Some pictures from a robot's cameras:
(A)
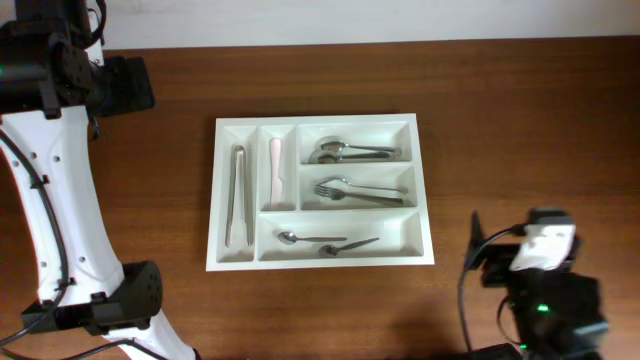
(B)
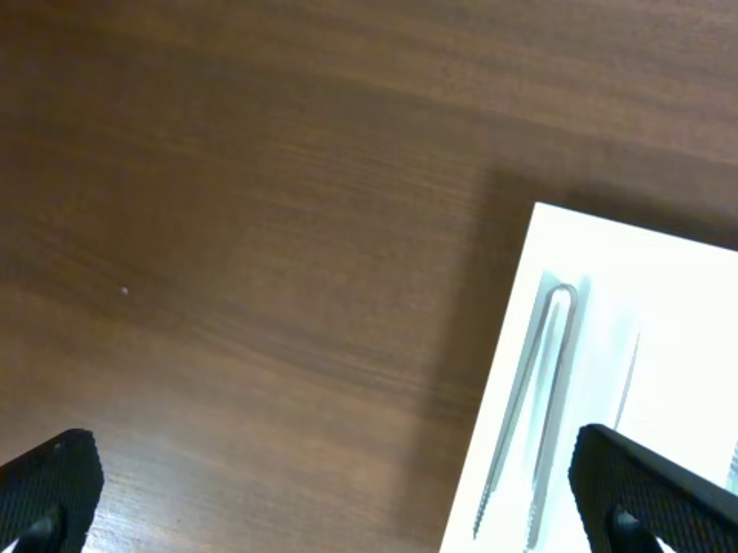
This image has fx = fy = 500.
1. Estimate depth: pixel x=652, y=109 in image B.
444 mm
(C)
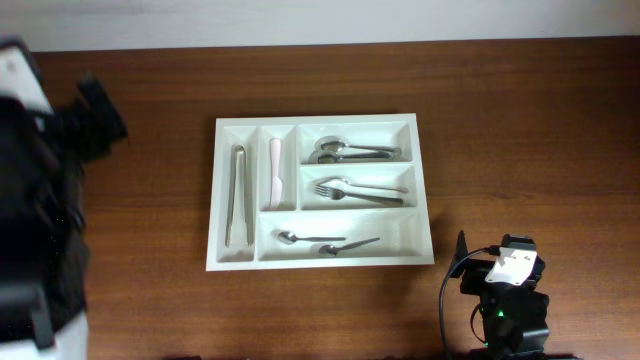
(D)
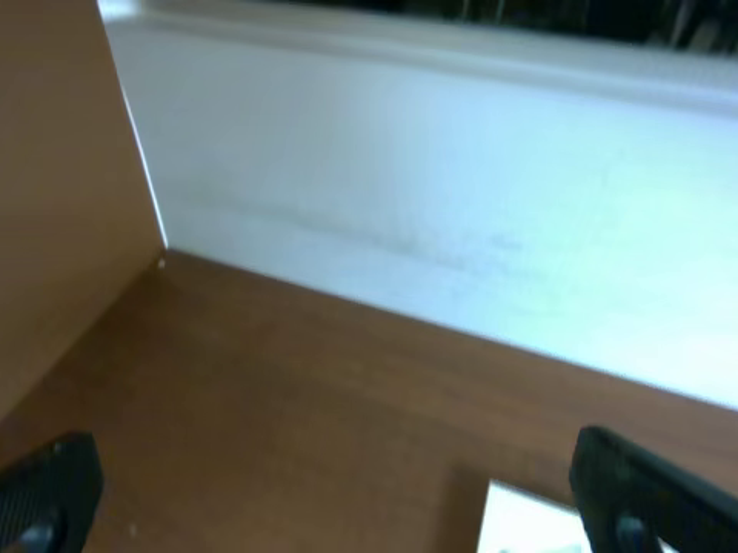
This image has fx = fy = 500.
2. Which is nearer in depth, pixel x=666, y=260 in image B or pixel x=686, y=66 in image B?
Pixel x=666, y=260 in image B
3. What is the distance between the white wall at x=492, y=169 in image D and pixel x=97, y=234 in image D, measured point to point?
532 mm
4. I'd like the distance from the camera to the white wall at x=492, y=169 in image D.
544 mm
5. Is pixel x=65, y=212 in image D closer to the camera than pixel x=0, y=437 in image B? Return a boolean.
False
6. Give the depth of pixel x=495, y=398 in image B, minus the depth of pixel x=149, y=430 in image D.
-203 mm
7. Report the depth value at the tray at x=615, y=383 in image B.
425 mm
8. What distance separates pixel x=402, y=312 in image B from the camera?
445 mm
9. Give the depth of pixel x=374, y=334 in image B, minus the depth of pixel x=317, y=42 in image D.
-74 mm
